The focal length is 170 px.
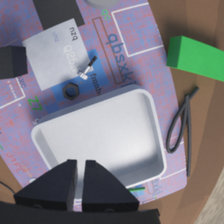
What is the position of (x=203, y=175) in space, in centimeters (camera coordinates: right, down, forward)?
(18.3, 12.4, 28.9)

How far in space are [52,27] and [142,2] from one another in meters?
0.118

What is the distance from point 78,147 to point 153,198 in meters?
0.181

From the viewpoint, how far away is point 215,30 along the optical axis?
0.203 m

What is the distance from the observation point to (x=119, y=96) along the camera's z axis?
187 millimetres

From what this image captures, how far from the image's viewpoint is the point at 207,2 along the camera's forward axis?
0.619 ft

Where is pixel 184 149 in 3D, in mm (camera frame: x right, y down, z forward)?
(122, 61, 261)

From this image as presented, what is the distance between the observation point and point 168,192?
289mm

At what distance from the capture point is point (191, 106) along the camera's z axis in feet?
0.777

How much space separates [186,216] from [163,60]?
35.9 cm

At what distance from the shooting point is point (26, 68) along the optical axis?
188 millimetres

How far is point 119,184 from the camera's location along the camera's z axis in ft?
0.300

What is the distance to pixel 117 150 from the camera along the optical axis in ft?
0.791

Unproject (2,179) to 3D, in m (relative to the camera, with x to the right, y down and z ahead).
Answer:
(-0.192, 0.121, 0.243)

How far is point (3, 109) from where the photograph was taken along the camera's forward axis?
20.6 centimetres
